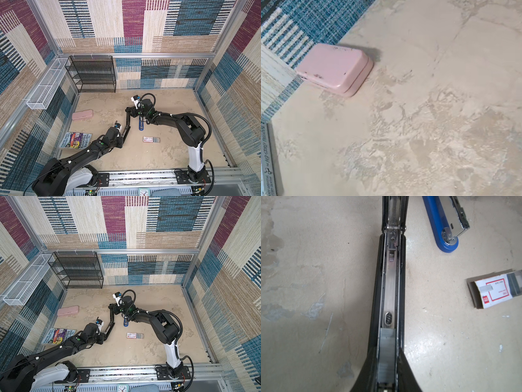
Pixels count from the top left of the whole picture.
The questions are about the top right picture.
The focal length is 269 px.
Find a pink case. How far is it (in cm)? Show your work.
Position in the image: (335, 69)
Edge pixels: (324, 88), (345, 46)
Apparent size = sqrt((345 - 324)^2 + (88 - 46)^2) = 47 px
Actual size: about 7.2 cm
Distance from the camera = focal length * actual size / apparent size = 269 * 7.2 / 47 = 41.2 cm
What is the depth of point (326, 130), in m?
0.384
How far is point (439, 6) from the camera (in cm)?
40.1
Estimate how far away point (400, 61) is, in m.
0.380
